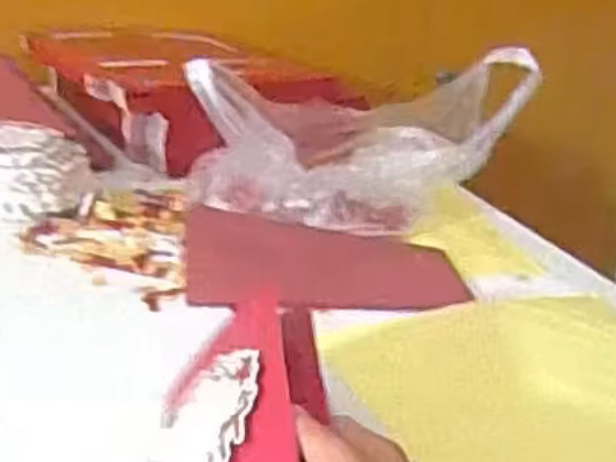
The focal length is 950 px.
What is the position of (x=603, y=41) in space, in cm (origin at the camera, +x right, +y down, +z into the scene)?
(44.5, -28.5, 142.1)

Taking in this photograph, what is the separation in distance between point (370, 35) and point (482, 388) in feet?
3.408

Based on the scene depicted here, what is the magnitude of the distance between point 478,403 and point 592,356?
8.0 centimetres

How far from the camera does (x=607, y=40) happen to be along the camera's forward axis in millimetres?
1417

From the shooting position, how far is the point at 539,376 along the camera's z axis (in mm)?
515

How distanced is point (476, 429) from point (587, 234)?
1.070 meters

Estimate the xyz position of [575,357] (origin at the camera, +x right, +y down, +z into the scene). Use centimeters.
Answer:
(15.1, 7.2, 53.0)

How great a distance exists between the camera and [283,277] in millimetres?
599

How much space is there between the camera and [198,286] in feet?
1.891

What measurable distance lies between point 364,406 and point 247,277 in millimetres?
143

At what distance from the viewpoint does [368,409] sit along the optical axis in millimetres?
481

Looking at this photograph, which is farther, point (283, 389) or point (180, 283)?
point (180, 283)

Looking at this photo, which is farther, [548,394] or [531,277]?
[531,277]

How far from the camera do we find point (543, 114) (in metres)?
1.470

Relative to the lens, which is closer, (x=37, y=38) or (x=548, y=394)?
(x=548, y=394)

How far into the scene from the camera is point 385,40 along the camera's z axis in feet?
4.850

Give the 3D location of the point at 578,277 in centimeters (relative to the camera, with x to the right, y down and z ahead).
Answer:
(18.5, 3.2, 64.4)

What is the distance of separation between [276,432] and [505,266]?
344 mm

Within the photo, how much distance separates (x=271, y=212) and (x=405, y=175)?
9.6cm

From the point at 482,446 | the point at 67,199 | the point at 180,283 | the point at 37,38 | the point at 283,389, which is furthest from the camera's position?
the point at 37,38

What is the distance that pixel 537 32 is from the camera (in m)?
1.440

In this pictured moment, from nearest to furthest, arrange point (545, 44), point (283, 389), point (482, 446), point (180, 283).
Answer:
point (283, 389)
point (482, 446)
point (180, 283)
point (545, 44)

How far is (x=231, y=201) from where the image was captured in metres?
0.657
